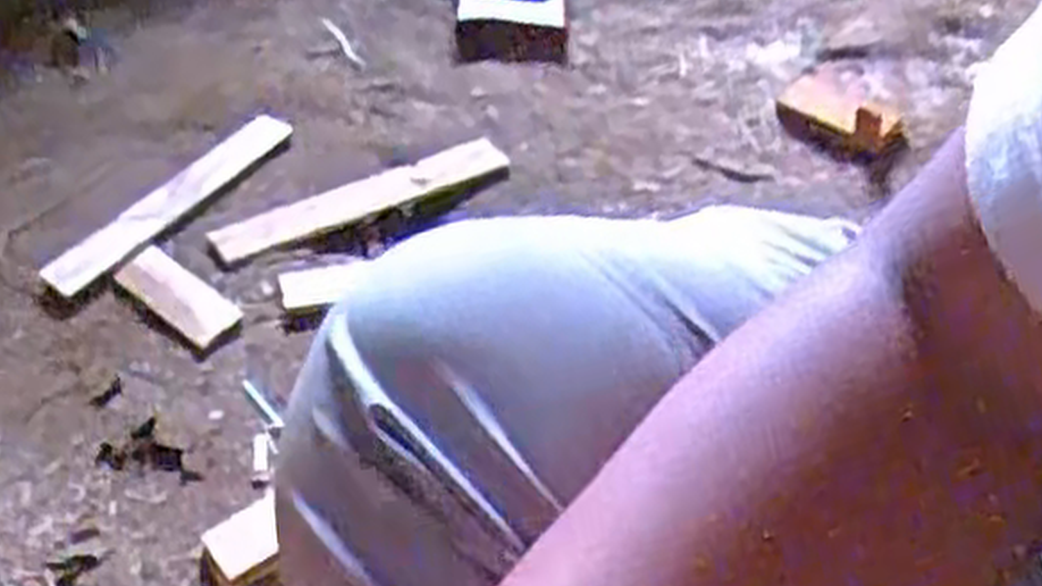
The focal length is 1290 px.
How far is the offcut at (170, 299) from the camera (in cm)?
85.8
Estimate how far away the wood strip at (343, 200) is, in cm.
91.2
